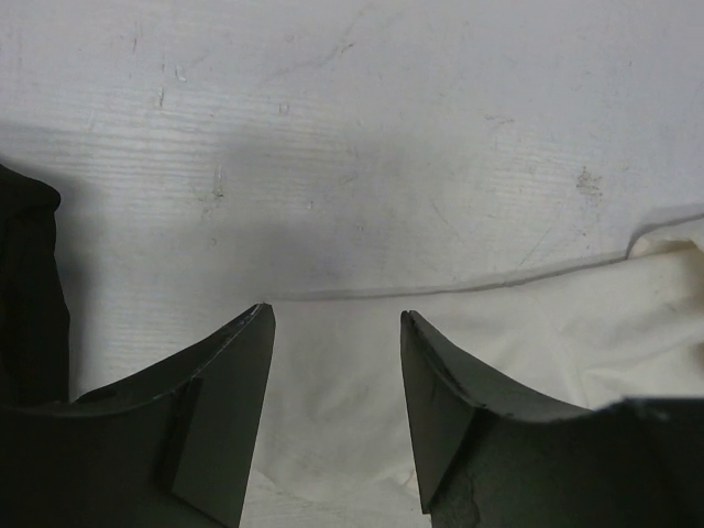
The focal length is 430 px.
Q1. Which is nearest the camera out of the spot at column 630, row 184 and the spot at column 213, row 114?
A1. The spot at column 213, row 114 is closest.

Q2. If you stretched a string from the spot at column 508, row 42 straight to the cream cloth at column 336, row 429, how long would it be? I need it in inches.
A2. That's roughly 8.4 inches.

Q3. Give the depth of the spot at column 301, row 323 relative to the camera. I need it in inches.
A3. The depth is 8.4 inches.

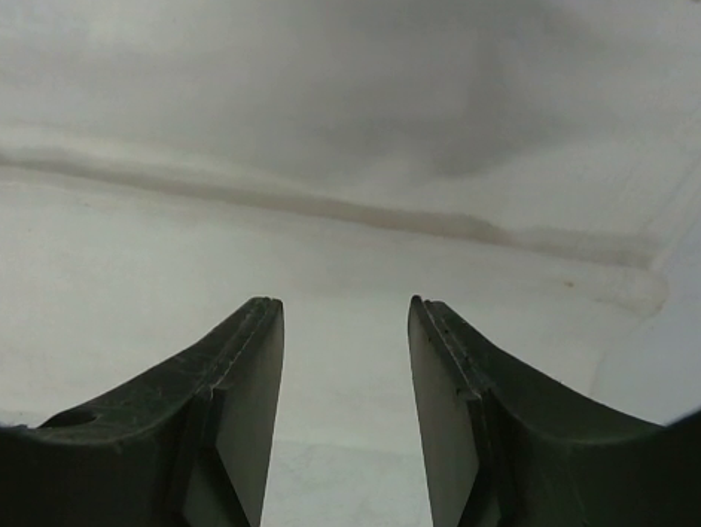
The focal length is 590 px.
Q4. Which is nearest the camera out of the spot at column 545, row 341 and the spot at column 639, row 116?
A4. The spot at column 639, row 116 is closest.

Q5. If you stretched a string from the spot at column 15, row 75 straight to the pale cloth at column 320, row 67, how long would it be? I need it in inches.
A5. That's roughly 3.2 inches.

Q6. Give the depth of the spot at column 15, row 75 relative to the camera. I need it in inches.
A6. The depth is 5.9 inches.

